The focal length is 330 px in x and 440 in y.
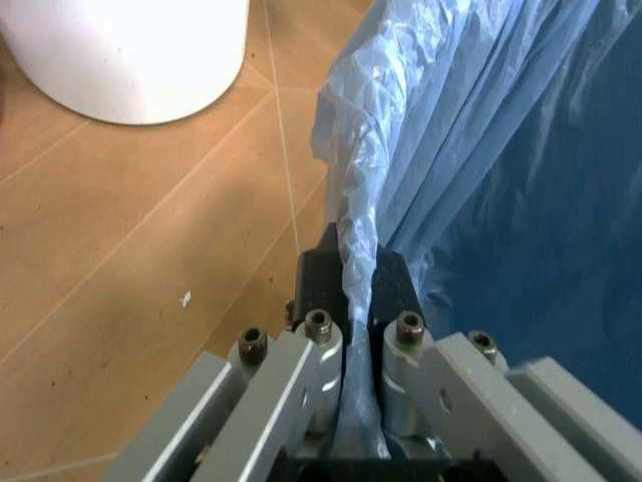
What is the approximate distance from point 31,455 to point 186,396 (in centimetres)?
38.2

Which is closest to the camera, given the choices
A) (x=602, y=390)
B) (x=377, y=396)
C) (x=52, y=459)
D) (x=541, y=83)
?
(x=377, y=396)

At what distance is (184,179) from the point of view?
1.545 ft

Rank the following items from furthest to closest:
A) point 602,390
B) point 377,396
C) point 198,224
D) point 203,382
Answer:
point 198,224
point 602,390
point 377,396
point 203,382

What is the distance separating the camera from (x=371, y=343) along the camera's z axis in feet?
0.321

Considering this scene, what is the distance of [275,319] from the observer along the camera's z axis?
0.432 m

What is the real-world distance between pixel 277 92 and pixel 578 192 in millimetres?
480

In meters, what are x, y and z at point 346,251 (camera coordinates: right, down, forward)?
(0.009, 0.002, 0.100)

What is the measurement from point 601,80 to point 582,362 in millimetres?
127

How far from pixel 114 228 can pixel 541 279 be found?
46.4 cm

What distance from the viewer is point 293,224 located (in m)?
0.491

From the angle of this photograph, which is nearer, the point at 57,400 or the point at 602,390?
the point at 602,390

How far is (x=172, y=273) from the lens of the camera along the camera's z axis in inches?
16.59

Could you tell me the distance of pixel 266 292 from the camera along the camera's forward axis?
44.3 cm

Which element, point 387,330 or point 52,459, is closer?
point 387,330

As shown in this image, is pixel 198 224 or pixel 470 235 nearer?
pixel 470 235

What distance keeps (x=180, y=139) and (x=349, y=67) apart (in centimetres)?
44.7

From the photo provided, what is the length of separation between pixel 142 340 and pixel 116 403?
55 millimetres

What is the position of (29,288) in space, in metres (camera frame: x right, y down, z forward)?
(-0.333, 0.040, 0.374)

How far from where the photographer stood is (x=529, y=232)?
0.712ft

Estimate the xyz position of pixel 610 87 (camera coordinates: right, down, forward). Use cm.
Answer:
(14.7, -5.8, 16.4)

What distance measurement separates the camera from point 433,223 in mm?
224

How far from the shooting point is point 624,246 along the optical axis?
0.189 m
